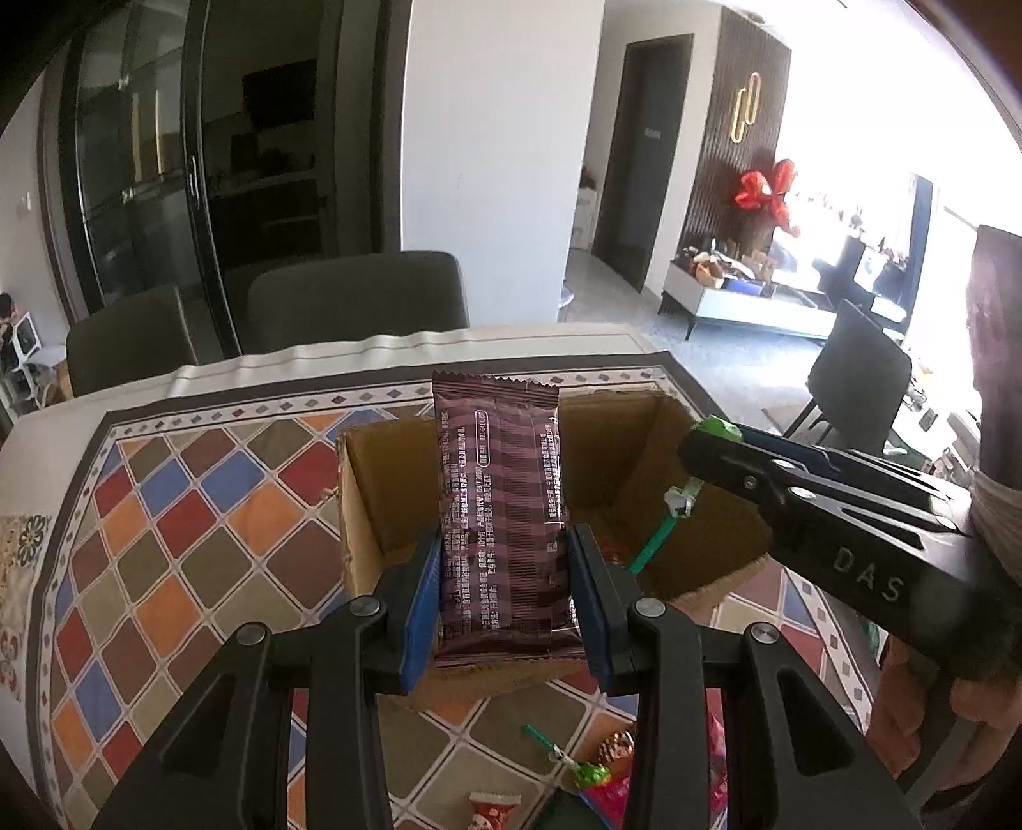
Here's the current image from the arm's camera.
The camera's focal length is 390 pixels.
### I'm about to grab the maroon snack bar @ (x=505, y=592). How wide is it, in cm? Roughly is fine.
4 cm

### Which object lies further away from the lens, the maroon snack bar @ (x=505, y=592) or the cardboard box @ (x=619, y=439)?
the cardboard box

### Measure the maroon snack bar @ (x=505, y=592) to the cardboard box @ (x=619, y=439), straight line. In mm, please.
211 mm

